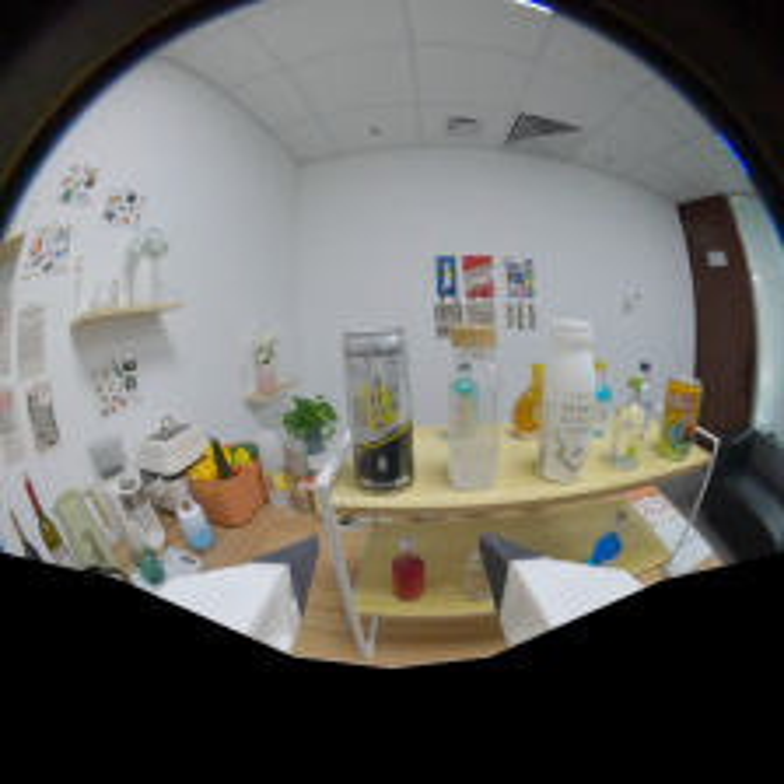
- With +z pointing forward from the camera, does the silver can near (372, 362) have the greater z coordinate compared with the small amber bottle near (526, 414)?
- no
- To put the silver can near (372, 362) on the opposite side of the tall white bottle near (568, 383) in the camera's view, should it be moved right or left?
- right
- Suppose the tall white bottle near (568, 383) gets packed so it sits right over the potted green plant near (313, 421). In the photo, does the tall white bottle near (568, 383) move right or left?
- left
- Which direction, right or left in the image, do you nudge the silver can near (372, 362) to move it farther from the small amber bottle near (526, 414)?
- left
